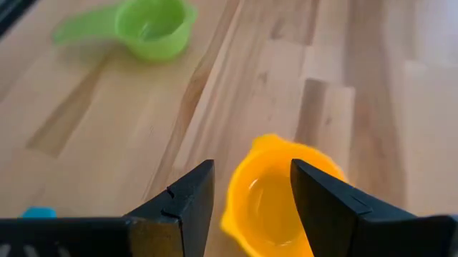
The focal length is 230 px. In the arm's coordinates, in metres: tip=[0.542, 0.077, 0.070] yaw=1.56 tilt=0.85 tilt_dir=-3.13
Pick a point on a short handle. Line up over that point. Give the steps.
Short handle: pixel (91, 25)
Where the gripper would land: (250, 194)
Error right in the image: about -0.143 m
Error up in the image: about 0.146 m
Image right, in the arm's axes = (cos(yaw), sin(yaw)) = (cos(1.56), sin(1.56)) = (0.011, 1.000)
Image up, in the arm's axes = (-sin(yaw), cos(yaw)) = (-1.000, 0.011)
Move = error right * image right + error up * image up = -0.143 * (0.011, 1.000) + 0.146 * (-1.000, 0.011) = (-0.148, -0.141) m
Target = tip + move = (0.542, 0.077) + (-0.148, -0.141) = (0.394, -0.064) m
Length of the move = sqrt((-0.148)^2 + (-0.141)^2) = 0.204 m
Lined up already (within 0.02 m)? 0.204 >= 0.02, so no
